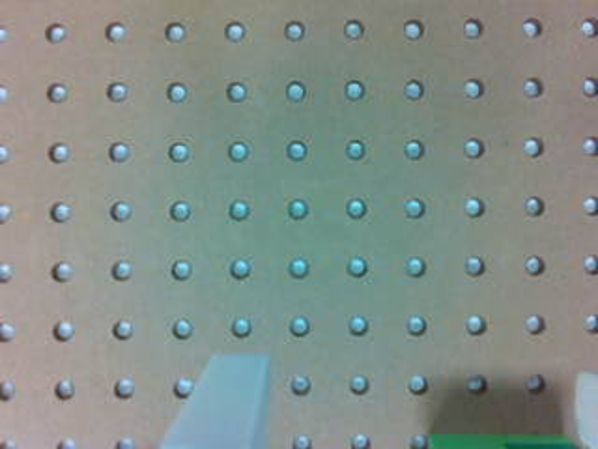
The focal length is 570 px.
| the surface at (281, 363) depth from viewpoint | 0.25 metres |
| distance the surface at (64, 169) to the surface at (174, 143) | 0.05 metres |
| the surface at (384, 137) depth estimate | 0.25 metres |
